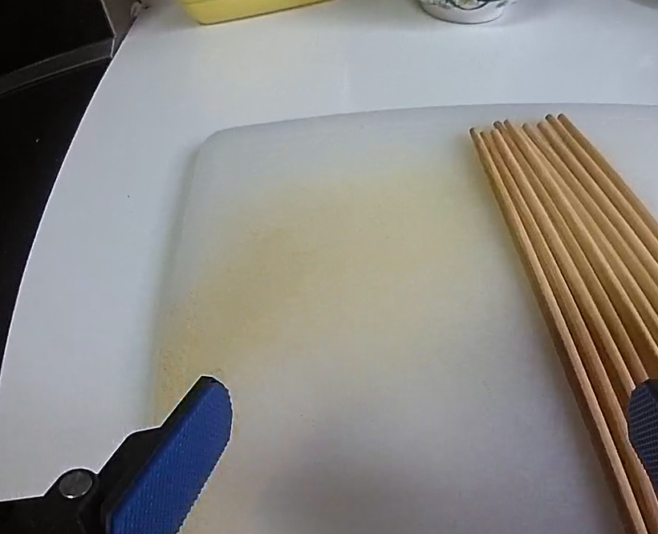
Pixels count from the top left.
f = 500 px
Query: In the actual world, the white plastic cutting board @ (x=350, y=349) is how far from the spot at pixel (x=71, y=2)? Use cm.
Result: Roughly 36.9cm
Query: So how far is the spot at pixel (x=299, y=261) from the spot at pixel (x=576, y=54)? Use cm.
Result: Roughly 24.6cm
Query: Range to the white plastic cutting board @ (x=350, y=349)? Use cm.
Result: Roughly 18.8cm
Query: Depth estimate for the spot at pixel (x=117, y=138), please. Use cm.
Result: Roughly 30.1cm
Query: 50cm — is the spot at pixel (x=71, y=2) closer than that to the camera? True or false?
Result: True
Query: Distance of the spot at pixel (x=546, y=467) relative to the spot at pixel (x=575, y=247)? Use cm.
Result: Roughly 9.3cm
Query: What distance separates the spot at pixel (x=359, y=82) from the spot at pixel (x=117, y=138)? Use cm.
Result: Roughly 16.5cm
